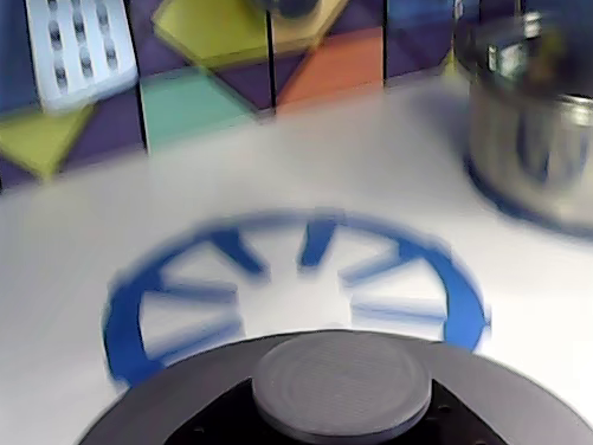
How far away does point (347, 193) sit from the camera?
234 mm

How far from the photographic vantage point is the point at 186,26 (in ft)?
0.86

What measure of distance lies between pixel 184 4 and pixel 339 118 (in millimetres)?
72

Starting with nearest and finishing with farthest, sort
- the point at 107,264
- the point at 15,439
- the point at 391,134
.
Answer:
the point at 15,439 < the point at 107,264 < the point at 391,134

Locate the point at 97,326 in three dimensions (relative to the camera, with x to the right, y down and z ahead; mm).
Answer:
(-46, 24, 177)

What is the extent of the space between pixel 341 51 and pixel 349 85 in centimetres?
1.5

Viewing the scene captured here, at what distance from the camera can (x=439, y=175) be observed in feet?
0.80

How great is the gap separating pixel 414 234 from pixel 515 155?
0.119 feet

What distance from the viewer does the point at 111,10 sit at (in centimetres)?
24.1

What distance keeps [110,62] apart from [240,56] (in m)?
0.06

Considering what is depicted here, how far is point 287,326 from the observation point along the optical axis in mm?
174

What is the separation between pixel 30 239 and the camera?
0.710ft

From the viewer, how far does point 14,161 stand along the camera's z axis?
9.68 inches

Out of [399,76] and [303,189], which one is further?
[399,76]

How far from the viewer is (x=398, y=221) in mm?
217

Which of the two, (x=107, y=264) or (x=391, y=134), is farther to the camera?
(x=391, y=134)

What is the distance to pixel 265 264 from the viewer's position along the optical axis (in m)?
0.20

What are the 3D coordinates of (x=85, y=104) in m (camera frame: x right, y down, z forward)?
(-0.069, -0.038, 0.252)

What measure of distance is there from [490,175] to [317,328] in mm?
82

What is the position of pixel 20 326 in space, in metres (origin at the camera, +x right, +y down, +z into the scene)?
(-0.064, 0.024, 0.178)

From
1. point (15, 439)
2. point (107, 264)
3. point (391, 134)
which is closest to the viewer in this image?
point (15, 439)

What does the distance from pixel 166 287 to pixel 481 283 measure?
77 millimetres

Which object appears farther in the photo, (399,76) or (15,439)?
(399,76)
